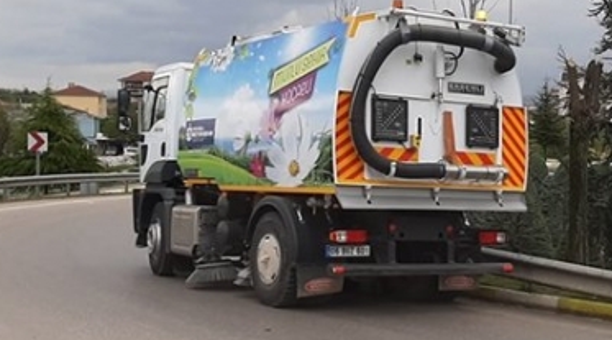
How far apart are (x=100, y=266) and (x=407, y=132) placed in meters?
6.58

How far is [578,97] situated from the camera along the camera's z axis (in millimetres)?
13099

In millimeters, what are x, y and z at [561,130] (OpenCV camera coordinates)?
(8523, -1314, 32141)

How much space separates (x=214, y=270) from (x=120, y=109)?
15.3 ft

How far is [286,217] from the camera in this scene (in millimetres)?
10505

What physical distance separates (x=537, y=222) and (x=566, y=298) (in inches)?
243

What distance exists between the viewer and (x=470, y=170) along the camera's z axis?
34.0 ft

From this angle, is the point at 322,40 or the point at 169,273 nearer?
the point at 322,40

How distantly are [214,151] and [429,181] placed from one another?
343 cm

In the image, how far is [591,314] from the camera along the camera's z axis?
10036 millimetres

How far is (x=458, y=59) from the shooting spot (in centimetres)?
1053

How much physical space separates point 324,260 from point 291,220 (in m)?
0.55

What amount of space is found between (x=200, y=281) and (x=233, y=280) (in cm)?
47

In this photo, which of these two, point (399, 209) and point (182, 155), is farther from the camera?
point (182, 155)

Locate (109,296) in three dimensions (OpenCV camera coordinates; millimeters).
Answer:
(-2332, 1500, 11710)

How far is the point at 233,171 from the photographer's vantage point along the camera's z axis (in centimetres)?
1195

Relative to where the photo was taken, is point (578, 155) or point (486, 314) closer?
point (486, 314)

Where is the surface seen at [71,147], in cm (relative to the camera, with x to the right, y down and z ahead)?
(-1307, -128, 5529)

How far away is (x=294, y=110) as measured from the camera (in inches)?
418

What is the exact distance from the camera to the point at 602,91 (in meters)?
16.7

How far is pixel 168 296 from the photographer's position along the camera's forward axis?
11.9 metres
